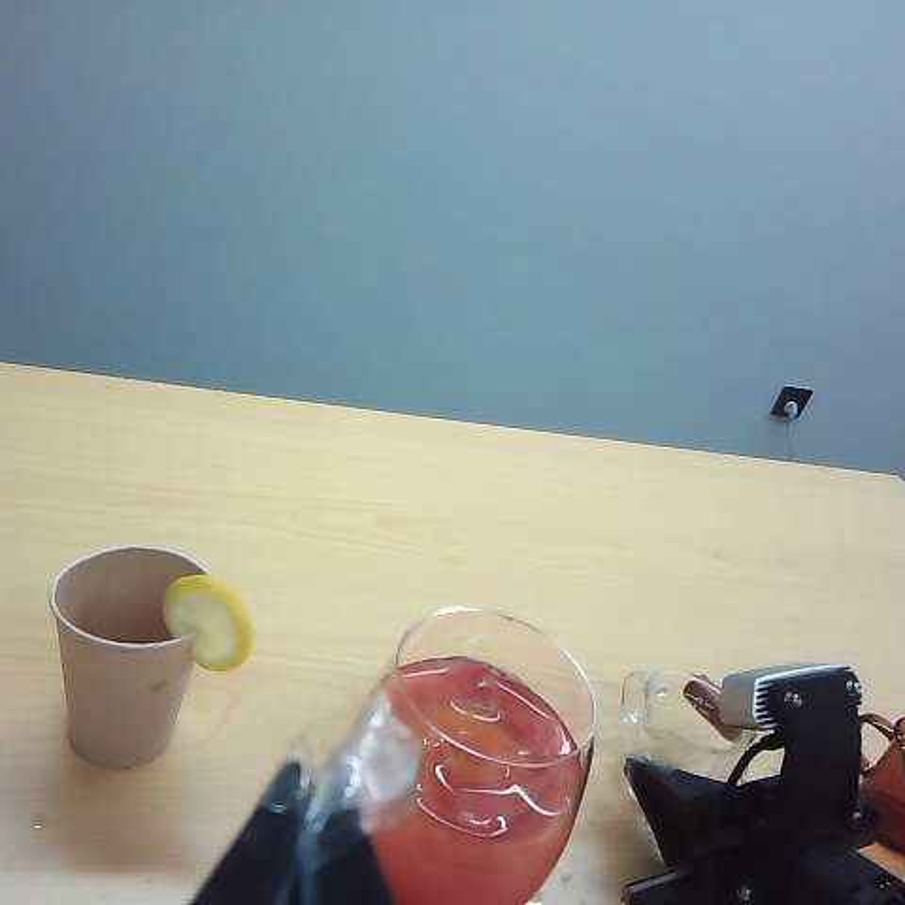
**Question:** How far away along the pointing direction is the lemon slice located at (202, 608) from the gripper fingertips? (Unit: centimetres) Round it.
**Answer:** 25 cm

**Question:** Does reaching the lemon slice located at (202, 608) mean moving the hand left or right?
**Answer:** left

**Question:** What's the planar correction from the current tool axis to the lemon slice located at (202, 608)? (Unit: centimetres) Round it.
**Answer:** left 8 cm, then down 17 cm

